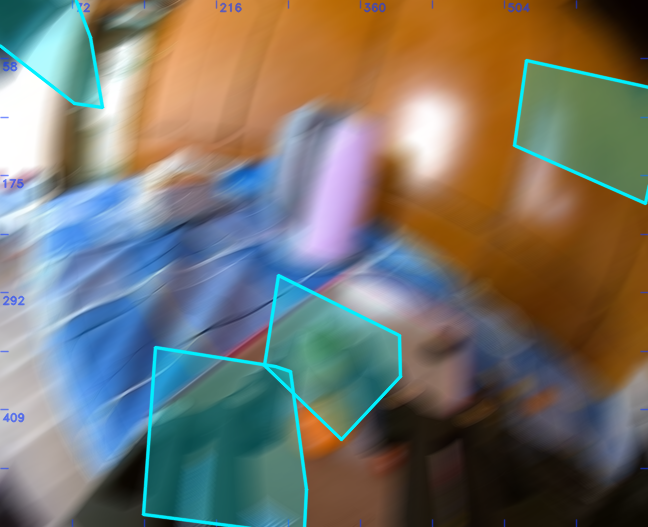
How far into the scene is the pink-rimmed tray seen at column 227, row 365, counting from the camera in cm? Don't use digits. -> Seventeen centimetres.
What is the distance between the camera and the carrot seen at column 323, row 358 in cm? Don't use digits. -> Ten centimetres.
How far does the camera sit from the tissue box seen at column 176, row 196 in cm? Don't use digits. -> Thirty-six centimetres.
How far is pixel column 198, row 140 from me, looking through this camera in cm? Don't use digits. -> Seventy centimetres.
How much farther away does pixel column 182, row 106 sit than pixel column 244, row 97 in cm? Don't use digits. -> Eleven centimetres.
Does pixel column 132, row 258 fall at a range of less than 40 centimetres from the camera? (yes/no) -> Yes.
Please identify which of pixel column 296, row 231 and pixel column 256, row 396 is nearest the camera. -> Pixel column 256, row 396.
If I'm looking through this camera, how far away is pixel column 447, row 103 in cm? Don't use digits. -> Thirty-seven centimetres.
